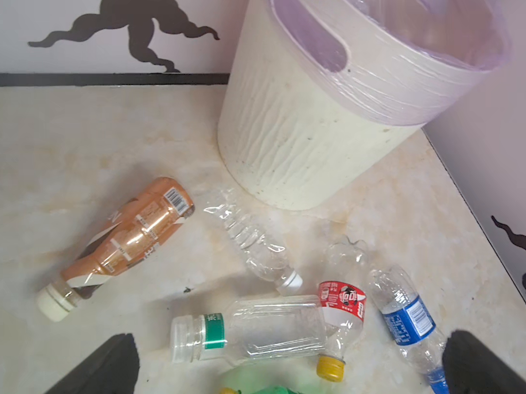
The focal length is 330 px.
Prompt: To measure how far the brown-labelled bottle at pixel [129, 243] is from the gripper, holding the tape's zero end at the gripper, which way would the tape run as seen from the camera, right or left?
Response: Left.

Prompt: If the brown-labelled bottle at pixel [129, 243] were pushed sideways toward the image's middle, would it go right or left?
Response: Right.

